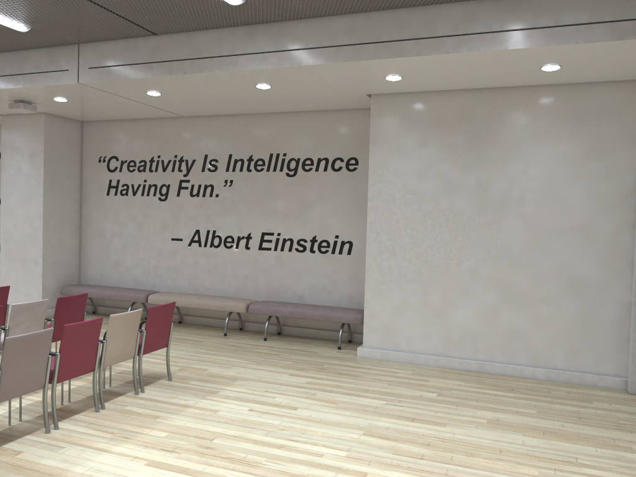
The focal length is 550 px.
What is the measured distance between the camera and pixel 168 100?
8052 millimetres

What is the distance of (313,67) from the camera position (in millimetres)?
6049

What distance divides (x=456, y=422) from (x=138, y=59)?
550 cm

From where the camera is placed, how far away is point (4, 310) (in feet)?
22.7

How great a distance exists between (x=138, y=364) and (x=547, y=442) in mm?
3939

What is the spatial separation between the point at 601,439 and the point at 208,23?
5751 millimetres

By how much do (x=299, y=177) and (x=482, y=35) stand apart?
392 centimetres

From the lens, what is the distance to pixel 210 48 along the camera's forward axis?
6401 mm

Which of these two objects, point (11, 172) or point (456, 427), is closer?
point (456, 427)

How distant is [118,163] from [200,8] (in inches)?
191

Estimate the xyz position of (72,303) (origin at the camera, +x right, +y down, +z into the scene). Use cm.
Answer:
(-279, 73, 625)

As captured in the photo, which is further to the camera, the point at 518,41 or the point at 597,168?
the point at 597,168

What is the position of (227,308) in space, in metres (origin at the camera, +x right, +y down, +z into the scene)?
(-1.39, 1.08, 8.46)

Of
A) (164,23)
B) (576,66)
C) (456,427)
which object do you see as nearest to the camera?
(456,427)

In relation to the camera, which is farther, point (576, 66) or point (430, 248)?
point (430, 248)

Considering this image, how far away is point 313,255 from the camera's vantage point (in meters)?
8.56

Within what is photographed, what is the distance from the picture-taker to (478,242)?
6.85 metres

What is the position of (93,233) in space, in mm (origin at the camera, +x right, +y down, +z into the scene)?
(-4120, -95, 10106)

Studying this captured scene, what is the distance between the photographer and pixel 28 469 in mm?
3899

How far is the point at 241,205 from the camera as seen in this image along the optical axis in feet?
29.5

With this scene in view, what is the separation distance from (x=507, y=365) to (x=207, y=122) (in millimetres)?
5969

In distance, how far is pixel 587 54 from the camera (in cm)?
531

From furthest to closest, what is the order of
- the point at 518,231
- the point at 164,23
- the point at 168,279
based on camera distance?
the point at 168,279 → the point at 518,231 → the point at 164,23
